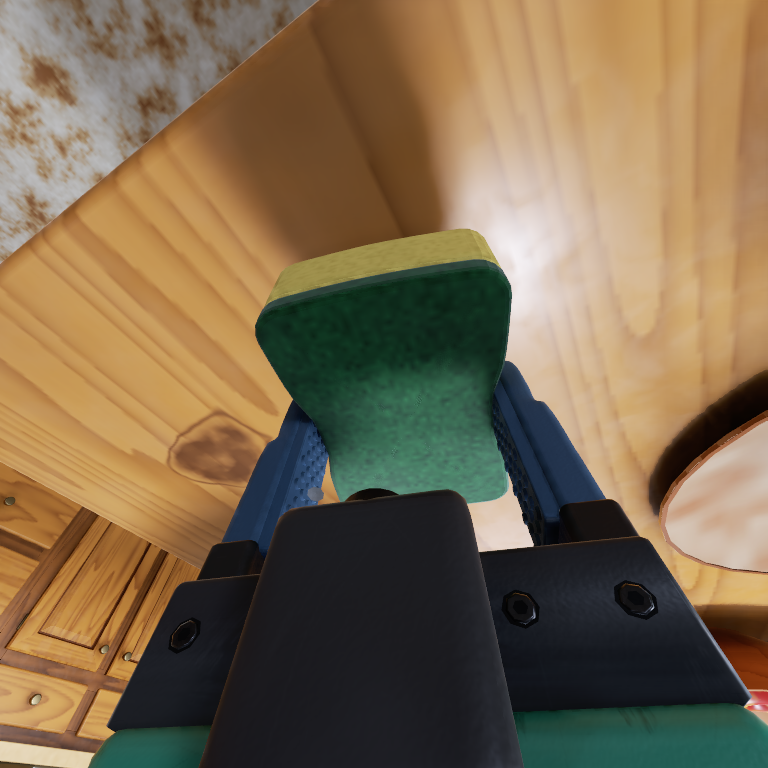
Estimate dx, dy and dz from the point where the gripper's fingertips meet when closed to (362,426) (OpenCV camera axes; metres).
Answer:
(-0.013, 0.008, -0.015)

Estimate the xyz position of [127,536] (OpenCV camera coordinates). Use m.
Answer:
(-1.060, 0.630, 1.516)

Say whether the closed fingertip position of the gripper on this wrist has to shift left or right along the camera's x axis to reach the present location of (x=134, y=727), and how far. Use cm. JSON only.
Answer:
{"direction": "left", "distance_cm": 3.9}

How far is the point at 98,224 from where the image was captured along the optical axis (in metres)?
0.167

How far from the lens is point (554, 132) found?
13.3 cm

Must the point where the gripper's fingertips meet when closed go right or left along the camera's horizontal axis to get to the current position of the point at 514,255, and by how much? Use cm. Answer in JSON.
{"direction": "right", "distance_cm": 5.2}

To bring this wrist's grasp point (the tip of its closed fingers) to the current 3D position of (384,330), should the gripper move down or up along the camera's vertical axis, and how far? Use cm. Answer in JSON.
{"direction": "up", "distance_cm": 1.8}

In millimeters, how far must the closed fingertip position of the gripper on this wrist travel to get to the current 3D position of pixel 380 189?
87

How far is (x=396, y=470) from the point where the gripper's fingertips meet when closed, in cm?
2.5

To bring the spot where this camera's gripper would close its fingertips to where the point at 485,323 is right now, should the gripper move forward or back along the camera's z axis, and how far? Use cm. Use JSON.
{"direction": "back", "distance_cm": 3.8}

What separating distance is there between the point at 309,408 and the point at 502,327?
58 mm

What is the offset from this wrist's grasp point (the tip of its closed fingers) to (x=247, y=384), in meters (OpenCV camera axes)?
(-0.091, -0.005, 0.099)

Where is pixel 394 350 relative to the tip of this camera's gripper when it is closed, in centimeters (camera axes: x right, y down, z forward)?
(-0.4, -1.4, -3.3)

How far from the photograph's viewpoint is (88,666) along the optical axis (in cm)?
127.8

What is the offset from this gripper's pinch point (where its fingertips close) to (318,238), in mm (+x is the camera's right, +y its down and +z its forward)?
(-36, -70, 37)

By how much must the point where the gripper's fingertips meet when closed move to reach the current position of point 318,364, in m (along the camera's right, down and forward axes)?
(-0.024, -0.010, -0.030)

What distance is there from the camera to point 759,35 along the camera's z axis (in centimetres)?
11.4

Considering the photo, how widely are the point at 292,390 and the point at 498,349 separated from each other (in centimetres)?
5.7

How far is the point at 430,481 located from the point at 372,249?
81 millimetres

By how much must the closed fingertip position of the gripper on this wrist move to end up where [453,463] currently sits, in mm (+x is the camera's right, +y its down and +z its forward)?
(17, 22, -3)
